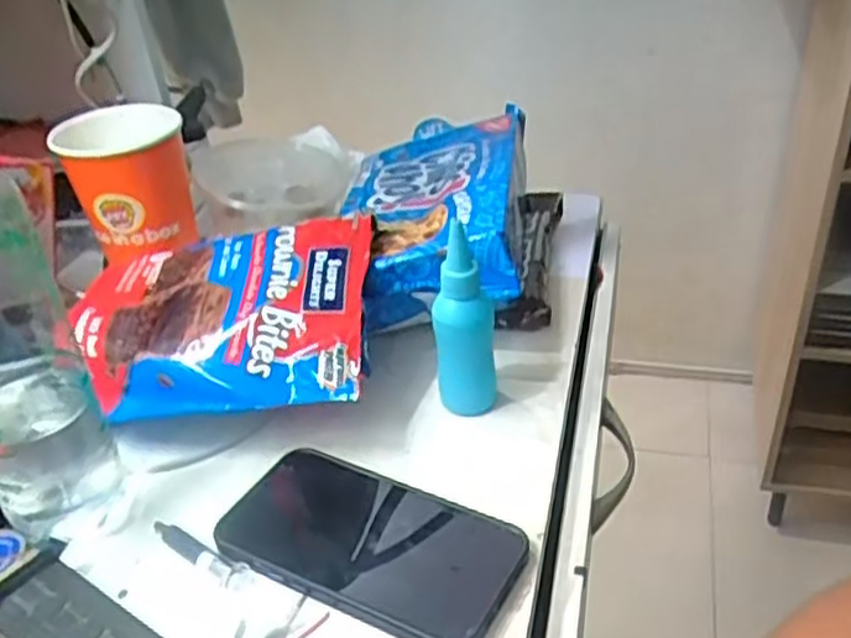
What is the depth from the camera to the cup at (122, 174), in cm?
60.9
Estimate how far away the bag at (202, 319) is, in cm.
51.6
